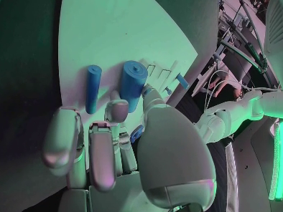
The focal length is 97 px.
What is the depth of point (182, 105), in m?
1.864
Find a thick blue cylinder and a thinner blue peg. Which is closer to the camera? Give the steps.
Thick blue cylinder: pixel (131, 85), depth ≈ 11.2 cm
Thinner blue peg: pixel (94, 87), depth ≈ 8.9 cm
Compare the depths: 8.9 < 11.2
Closer to the camera: thinner blue peg
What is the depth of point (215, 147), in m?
1.871
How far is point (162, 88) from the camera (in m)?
0.246
